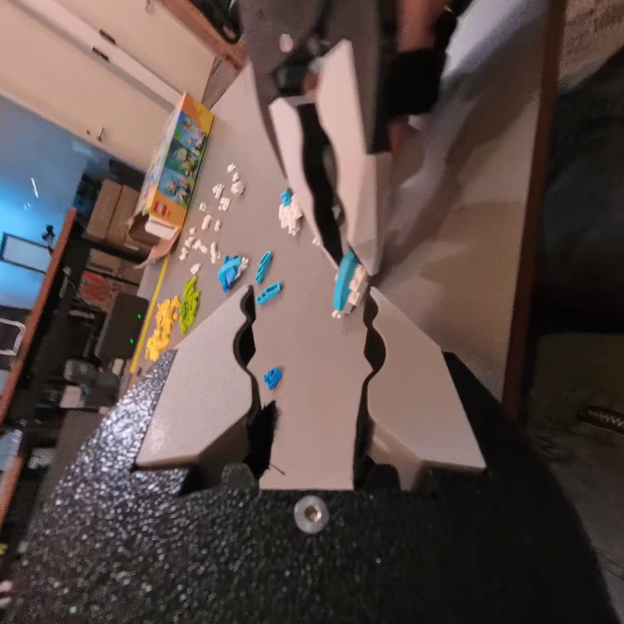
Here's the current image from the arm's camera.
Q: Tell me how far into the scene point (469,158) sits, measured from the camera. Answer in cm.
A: 15.8 cm
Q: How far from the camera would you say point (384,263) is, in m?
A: 0.180 m
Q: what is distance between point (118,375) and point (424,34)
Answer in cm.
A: 69.7 cm
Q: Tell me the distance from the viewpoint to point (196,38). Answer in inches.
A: 158.4 in
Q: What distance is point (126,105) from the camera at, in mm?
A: 3496 mm
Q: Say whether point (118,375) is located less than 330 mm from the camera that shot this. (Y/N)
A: N
